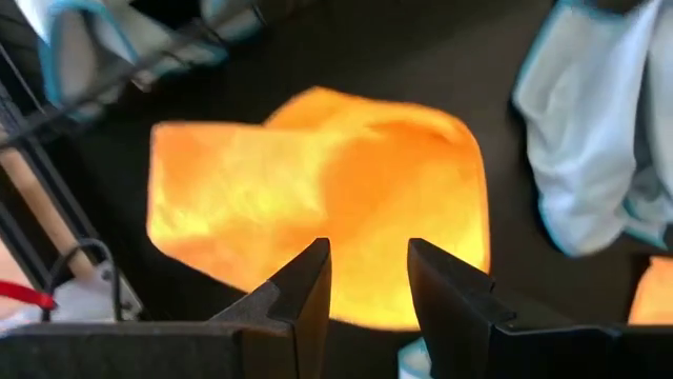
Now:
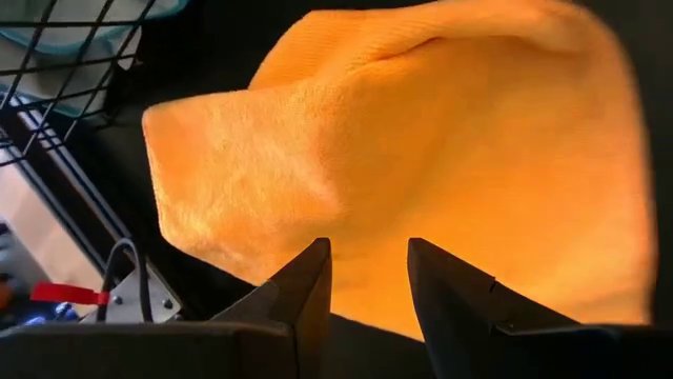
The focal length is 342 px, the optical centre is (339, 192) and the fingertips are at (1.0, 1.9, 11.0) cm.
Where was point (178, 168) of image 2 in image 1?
[183, 177]
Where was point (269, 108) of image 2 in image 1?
[285, 144]
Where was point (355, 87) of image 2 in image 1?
[352, 143]
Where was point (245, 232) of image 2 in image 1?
[241, 234]
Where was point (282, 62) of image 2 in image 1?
[294, 115]
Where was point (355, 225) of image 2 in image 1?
[330, 235]
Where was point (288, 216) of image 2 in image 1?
[285, 223]
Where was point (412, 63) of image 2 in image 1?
[384, 135]
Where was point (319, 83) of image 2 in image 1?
[328, 136]
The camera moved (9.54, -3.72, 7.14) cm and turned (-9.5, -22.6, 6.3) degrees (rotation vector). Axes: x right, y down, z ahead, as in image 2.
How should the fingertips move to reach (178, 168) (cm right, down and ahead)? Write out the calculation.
Match in image 1: (183, 177)
Lens distortion: small
Without the rotation = (183, 177) rotated by (9.5, 22.6, -6.3) degrees = (323, 132)
Disparity in x = 323 - 178 = 145 px
Pixels from centre = 323 - 339 = -16 px
Depth = (focal length · move right - pixels from centre · move ahead) / disparity = (342 · 9.54 - (-16) · 7.14) / 145 = (3262.68 - (-114.24)) / 145 = 3376.92 / 145 = 23.3 cm
Right of the camera = (x - centre x) · depth / focal length = (178 - 339) · 23.3 / 342 = -11.0 cm
Down from the camera = (y - centre y) · depth / focal length = (168 - 192) · 23.3 / 342 = -1.6 cm
From the fingertips = (right, down, depth) - fingertips = (-11.0, -1.6, 23.3) - (1.0, 1.9, 11.0) = (-12.0, -3.5, 12.3) cm
Between the fingers? no
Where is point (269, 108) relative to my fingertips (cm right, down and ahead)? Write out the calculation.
Match in image 1: (285, 144)
Lens distortion: small
Without the rotation = (285, 144) rotated by (9.5, 22.6, -6.3) degrees = (414, 81)
Disparity in x = 414 - 269 = 145 px
Pixels from centre = 414 - 339 = 75 px
Depth = (focal length · move right - pixels from centre · move ahead) / disparity = (342 · 9.54 - 75 · 7.14) / 145 = (3262.68 - 535.5) / 145 = 2727.18 / 145 = 18.8 cm
Right of the camera = (x - centre x) · depth / focal length = (269 - 339) · 18.8 / 342 = -3.8 cm
Down from the camera = (y - centre y) · depth / focal length = (108 - 192) · 18.8 / 342 = -4.6 cm
From the fingertips = (right, down, depth) - fingertips = (-3.8, -4.6, 18.8) - (1.0, 1.9, 11.0) = (-4.8, -6.5, 7.8) cm
Between the fingers? no
